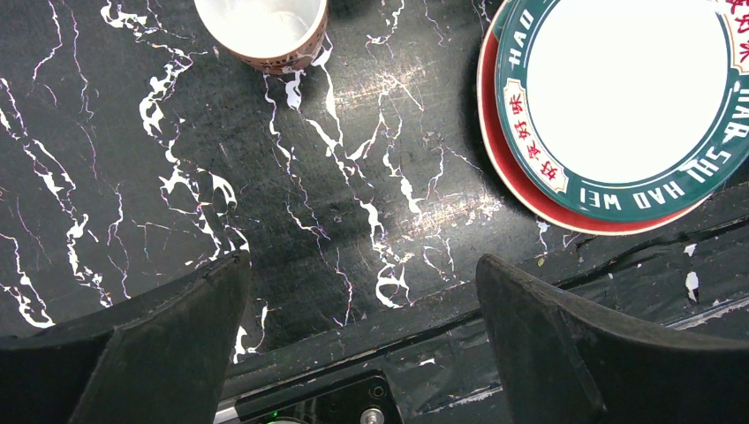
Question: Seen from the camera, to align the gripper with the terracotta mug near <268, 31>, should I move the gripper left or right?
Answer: left

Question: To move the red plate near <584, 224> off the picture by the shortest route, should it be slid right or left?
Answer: right

